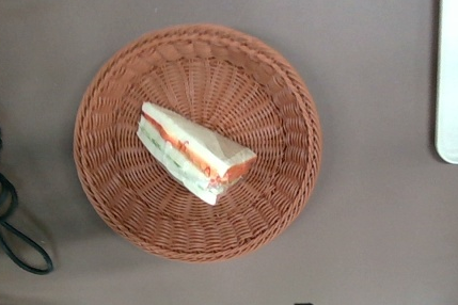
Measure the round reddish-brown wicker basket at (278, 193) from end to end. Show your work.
Actual size ≈ 29.0 cm
Edge pixels: (96, 75), (300, 211)
Size in the image = √((300 - 96)² + (211 - 75)²) = 245 px
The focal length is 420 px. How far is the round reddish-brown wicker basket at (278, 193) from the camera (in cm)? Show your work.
Distance = focal length × actual size / size in the image = 420 × 29.0 / 245 = 49.7 cm
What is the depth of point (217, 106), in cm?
50.7
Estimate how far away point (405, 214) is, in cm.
59.2
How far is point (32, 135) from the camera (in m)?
0.532
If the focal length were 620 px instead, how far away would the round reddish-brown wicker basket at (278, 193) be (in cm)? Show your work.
Distance = focal length × actual size / size in the image = 620 × 29.0 / 245 = 73.4 cm
